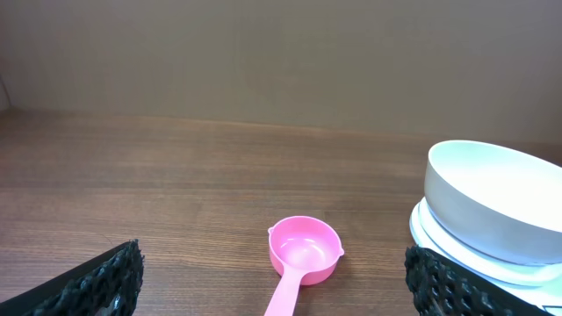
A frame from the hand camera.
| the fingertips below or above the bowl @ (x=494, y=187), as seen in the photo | below |
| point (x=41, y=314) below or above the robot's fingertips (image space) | below |
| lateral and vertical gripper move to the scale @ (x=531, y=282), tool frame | right: 239 millimeters, then down: 151 millimeters |
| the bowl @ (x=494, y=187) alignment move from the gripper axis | right: 278 millimeters, then down: 122 millimeters |
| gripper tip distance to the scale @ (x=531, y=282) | 307 millimeters |
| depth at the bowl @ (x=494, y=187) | 366 millimeters |
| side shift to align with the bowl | right: 278 millimeters |
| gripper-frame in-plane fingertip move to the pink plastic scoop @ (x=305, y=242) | right: 27 millimeters, then down: 154 millimeters |
